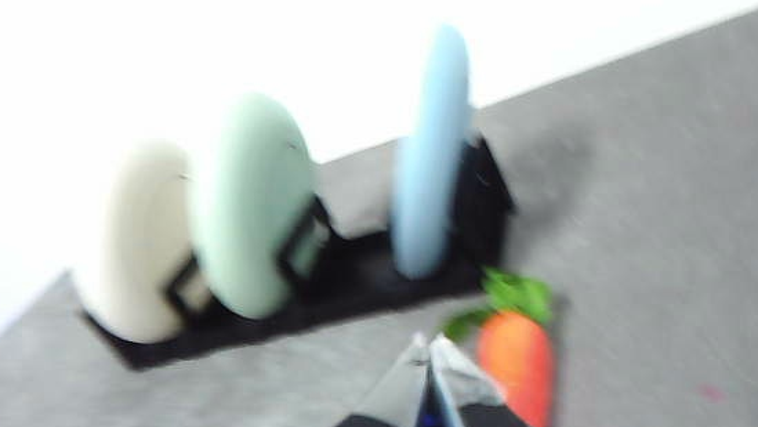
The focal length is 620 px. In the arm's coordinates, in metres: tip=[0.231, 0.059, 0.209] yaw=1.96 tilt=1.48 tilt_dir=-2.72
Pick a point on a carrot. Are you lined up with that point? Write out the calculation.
Carrot: at (517, 364)
Spot straight below the gripper: below the image
Offset right in the image: about -0.006 m
Offset up in the image: about 0.179 m
Image right, in the arm's axes = (cos(yaw), sin(yaw)) = (cos(1.96), sin(1.96)) = (-0.379, 0.925)
Image up, in the arm's axes = (-sin(yaw), cos(yaw)) = (-0.925, -0.379)
Move = offset right * image right + offset up * image up = -0.006 * (-0.379, 0.925) + 0.179 * (-0.925, -0.379) = (-0.163, -0.073) m
New position = tip + move = (0.231, 0.059) + (-0.163, -0.073) = (0.068, -0.014) m
Distance to move = sqrt((-0.163)^2 + (-0.073)^2) = 0.179 m
Lined up (within 0.02 m)? 0.179 >= 0.02, so no
